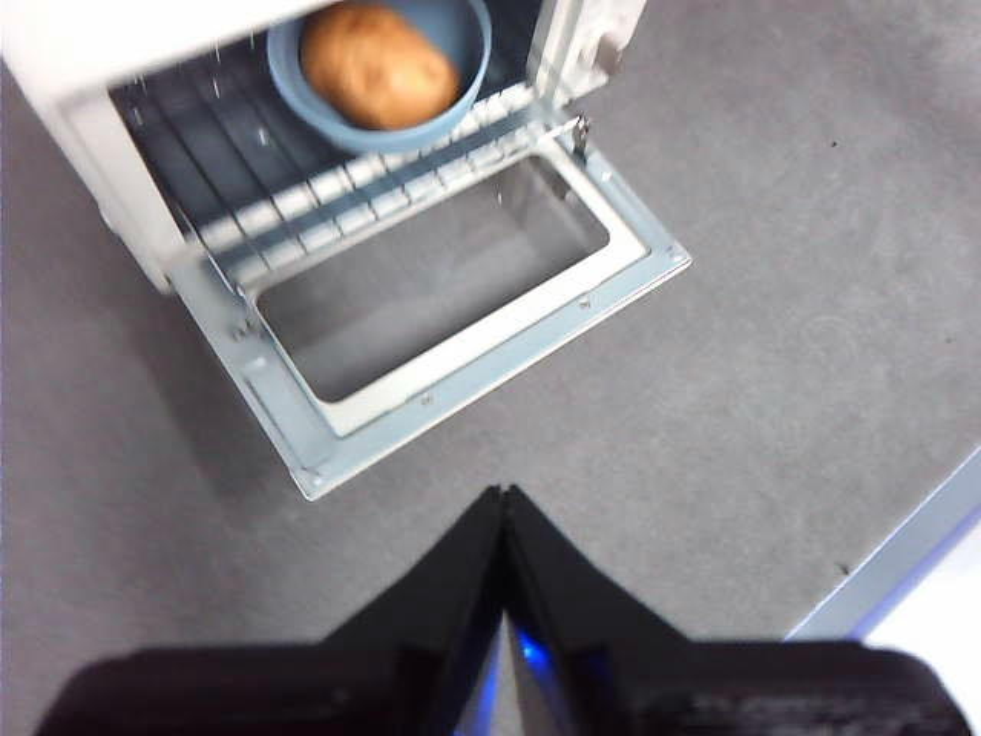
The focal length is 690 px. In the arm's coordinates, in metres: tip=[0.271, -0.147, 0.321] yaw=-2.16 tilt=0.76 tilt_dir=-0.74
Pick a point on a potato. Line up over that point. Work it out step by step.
Potato: at (377, 65)
Spot straight below the gripper: (431, 622)
Error right in the picture ≈ -0.045 m
Error up in the picture ≈ 0.276 m
Picture right, in the arm's axes = (cos(yaw), sin(yaw)) = (cos(-2.16), sin(-2.16)) = (-0.556, -0.831)
Picture up, in the arm's axes = (-sin(yaw), cos(yaw)) = (0.831, -0.556)
Move = error right × picture right + error up × picture up = -0.045 × (-0.556, -0.831) + 0.276 × (0.831, -0.556) = (0.254, -0.116) m
Goal = tip + move = (0.271, -0.147) + (0.254, -0.116) = (0.525, -0.263) m
Distance to move = √(0.254² + (-0.116)²) = 0.279 m
Lined up before the move (within 0.02 m)? 0.279 ≥ 0.02, so no
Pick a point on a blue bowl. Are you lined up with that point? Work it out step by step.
Blue bowl: at (462, 91)
Spot straight below the gripper: (431, 622)
Error right in the picture ≈ 0.002 m
Error up in the picture ≈ 0.284 m
Picture right, in the arm's axes = (cos(yaw), sin(yaw)) = (cos(-2.16), sin(-2.16)) = (-0.556, -0.831)
Picture up, in the arm's axes = (-sin(yaw), cos(yaw)) = (0.831, -0.556)
Move = error right × picture right + error up × picture up = 0.002 × (-0.556, -0.831) + 0.284 × (0.831, -0.556) = (0.235, -0.160) m
Goal = tip + move = (0.271, -0.147) + (0.235, -0.160) = (0.506, -0.307) m
Distance to move = √(0.235² + (-0.160)²) = 0.284 m
Lined up (within 0.02 m)? 0.284 ≥ 0.02, so no
